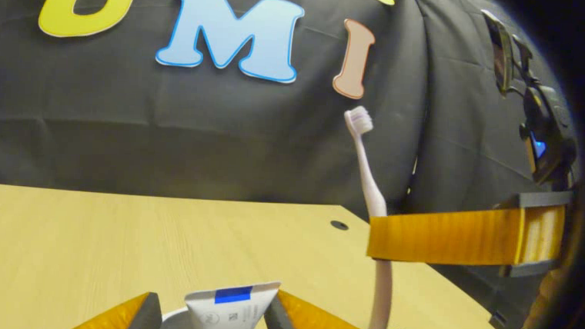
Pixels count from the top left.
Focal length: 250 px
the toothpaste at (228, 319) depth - 105 mm
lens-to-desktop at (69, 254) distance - 233 mm
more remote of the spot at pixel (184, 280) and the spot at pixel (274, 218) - the spot at pixel (274, 218)
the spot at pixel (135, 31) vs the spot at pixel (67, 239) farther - the spot at pixel (135, 31)
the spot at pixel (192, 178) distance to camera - 660 mm
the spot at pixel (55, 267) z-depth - 194 mm
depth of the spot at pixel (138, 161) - 569 mm
